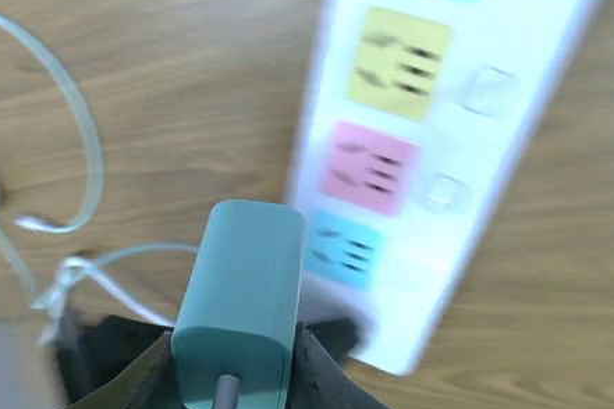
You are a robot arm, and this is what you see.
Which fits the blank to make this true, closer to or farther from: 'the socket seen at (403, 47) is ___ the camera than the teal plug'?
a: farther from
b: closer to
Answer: a: farther from
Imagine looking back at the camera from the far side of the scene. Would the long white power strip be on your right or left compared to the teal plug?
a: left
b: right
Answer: a: left
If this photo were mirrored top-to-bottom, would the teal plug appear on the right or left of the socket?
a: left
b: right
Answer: a: left
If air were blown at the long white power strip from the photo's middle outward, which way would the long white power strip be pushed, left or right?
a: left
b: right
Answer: b: right
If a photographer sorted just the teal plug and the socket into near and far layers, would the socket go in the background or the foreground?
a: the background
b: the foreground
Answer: a: the background
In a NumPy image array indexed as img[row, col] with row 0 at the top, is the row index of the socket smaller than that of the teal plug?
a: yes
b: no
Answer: a: yes
